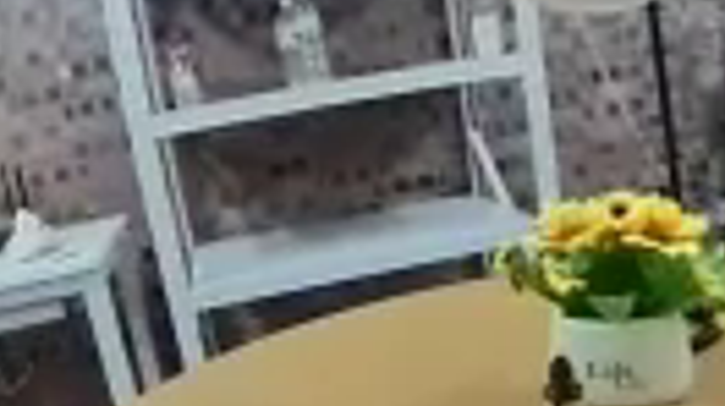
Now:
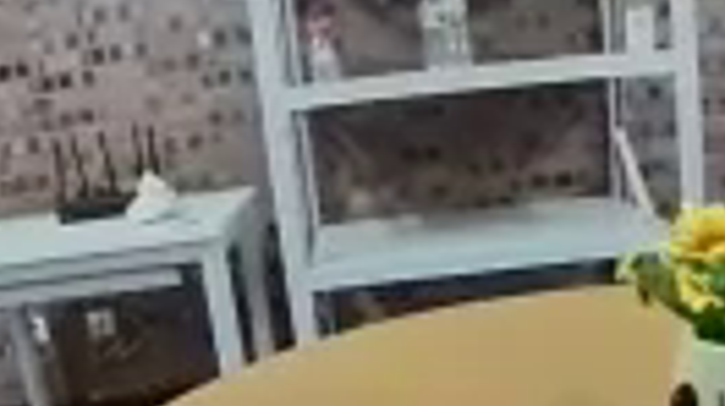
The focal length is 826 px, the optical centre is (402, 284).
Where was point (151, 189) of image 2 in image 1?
[25, 225]
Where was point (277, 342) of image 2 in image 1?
[164, 368]
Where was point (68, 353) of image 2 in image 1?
out of view
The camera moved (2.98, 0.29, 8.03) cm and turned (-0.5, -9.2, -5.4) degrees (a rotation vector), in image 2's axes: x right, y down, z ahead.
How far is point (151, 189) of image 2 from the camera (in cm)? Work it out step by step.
In image 1: (25, 225)
Lens distortion: too large to triangulate
Depth ≈ 195.4 cm
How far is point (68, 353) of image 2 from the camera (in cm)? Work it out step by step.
In image 1: out of view, so can't triangulate
Depth ≈ 270.9 cm
